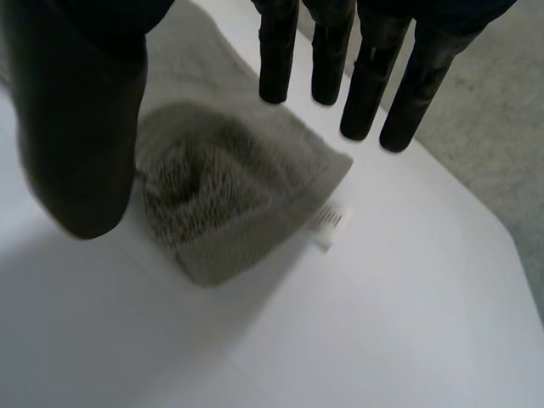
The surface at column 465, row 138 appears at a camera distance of 54 centimetres.
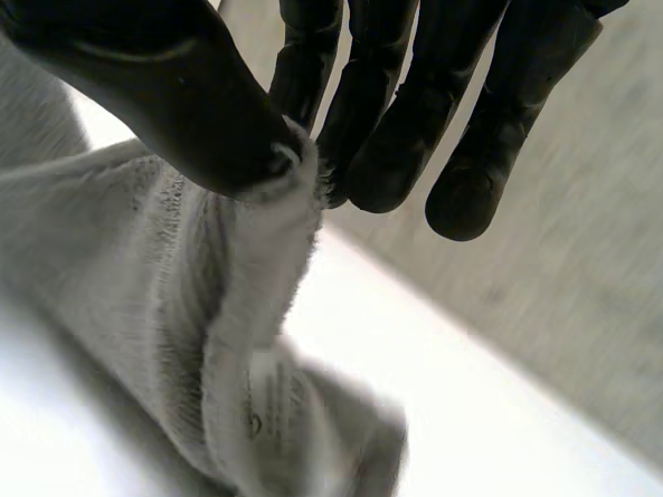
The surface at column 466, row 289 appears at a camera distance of 70 centimetres.
